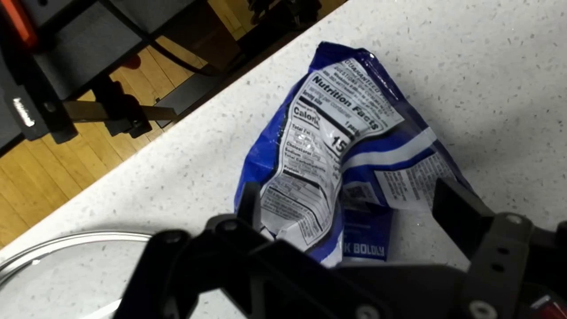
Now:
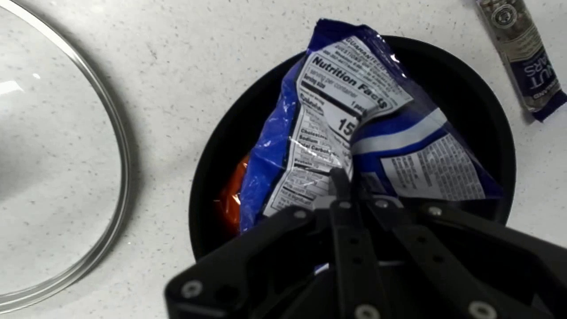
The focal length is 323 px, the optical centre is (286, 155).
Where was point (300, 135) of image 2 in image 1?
moved
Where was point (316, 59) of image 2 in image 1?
moved
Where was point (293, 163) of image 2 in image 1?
moved
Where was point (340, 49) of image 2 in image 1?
moved
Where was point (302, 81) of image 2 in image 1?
moved
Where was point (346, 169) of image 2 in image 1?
moved
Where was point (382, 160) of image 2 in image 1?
moved
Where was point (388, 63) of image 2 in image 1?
moved
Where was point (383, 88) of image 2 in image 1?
moved
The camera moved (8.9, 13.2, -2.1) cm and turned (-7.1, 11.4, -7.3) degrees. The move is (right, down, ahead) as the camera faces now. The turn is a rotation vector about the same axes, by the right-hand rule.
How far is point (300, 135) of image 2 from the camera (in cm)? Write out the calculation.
In image 1: it moved, so can't triangulate
Depth ≈ 16.2 cm
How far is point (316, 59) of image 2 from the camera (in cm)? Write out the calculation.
In image 1: it moved, so can't triangulate
Depth ≈ 16.1 cm
